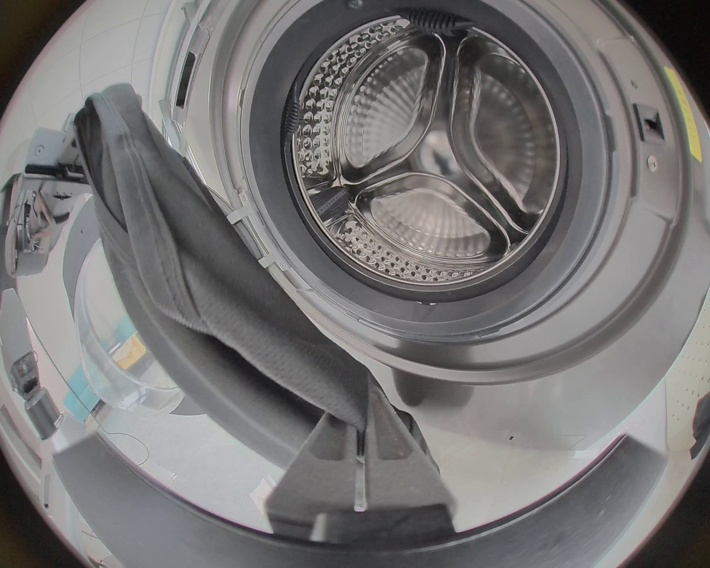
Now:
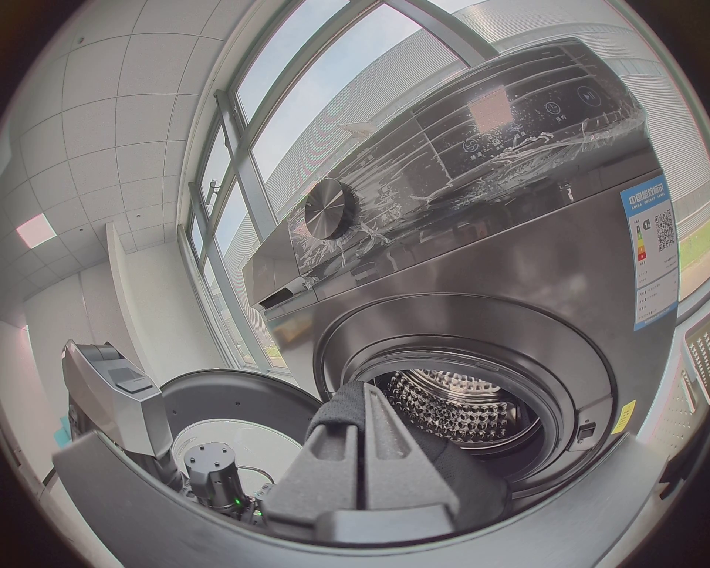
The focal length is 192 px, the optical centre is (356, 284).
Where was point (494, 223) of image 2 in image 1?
out of view
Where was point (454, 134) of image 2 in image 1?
out of view
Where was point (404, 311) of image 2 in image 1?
out of view
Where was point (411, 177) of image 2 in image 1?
out of view
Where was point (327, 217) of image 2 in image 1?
out of view
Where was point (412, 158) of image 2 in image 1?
out of view
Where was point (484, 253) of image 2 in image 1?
out of view
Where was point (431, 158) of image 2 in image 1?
out of view
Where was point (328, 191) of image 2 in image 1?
out of view
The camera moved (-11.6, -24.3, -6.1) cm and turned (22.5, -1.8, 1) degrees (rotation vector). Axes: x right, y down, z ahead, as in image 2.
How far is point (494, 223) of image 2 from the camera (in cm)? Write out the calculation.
In image 1: out of view, so can't triangulate
Estimated depth ≈ 11.1 cm
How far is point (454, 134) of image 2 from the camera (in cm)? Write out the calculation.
In image 1: out of view, so can't triangulate
Estimated depth ≈ 10.5 cm
